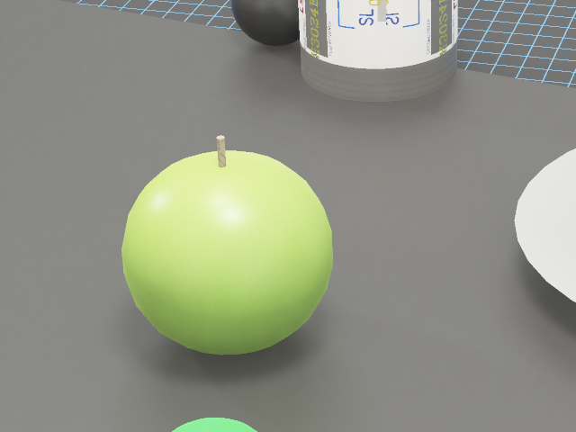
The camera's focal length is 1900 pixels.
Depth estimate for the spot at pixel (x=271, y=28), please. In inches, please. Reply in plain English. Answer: Its depth is about 32.3 in.
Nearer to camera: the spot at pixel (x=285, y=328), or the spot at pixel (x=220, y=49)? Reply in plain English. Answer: The spot at pixel (x=285, y=328), I think.
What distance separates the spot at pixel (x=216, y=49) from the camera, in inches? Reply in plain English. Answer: About 33.0 in from the camera.
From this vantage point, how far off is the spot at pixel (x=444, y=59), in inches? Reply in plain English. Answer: I'd estimate 31.1 in.
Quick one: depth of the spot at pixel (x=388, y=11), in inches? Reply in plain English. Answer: That's 30.2 in.
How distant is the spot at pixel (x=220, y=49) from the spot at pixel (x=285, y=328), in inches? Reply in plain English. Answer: Roughly 10.2 in.
